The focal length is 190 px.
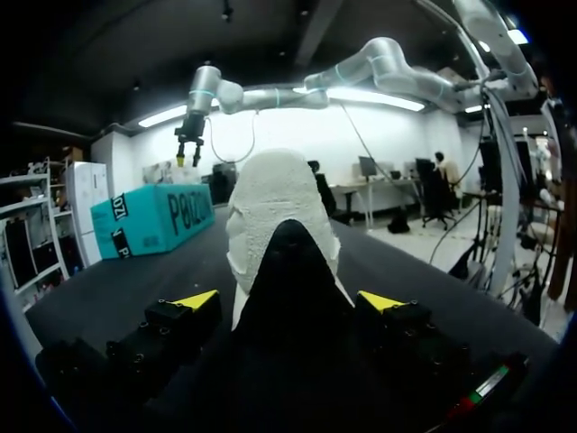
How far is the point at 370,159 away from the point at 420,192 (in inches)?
53.56

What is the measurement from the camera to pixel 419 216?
309.1 cm

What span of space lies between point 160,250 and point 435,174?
3.839 meters

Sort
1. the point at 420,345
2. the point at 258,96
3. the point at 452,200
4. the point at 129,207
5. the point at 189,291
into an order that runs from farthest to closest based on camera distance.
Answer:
the point at 452,200, the point at 258,96, the point at 129,207, the point at 189,291, the point at 420,345

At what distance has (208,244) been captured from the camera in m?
0.396

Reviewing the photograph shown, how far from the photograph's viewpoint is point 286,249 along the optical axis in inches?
3.44

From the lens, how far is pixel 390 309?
0.225 ft

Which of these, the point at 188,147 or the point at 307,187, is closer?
the point at 307,187

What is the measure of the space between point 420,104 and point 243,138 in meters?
3.965

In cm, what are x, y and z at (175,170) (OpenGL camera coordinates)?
(-200.5, 90.4, -283.6)

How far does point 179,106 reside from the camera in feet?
7.699

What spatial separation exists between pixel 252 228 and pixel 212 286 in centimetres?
14.7

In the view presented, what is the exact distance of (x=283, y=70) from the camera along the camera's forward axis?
2608 millimetres

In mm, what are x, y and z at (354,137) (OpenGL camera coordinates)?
(1290, 1654, -3349)

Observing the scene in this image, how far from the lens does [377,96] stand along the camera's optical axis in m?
2.892

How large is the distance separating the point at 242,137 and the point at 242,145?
0.516 ft

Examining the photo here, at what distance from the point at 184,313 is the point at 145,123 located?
3.884 meters

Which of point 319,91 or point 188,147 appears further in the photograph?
point 188,147

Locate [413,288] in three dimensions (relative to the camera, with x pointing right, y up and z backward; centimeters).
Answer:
(11.3, -6.1, -14.0)

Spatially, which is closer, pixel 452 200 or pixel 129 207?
pixel 129 207

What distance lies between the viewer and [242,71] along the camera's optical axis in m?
2.510

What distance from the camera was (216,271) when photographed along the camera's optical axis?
24.8 cm

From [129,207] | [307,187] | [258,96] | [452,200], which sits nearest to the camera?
[307,187]
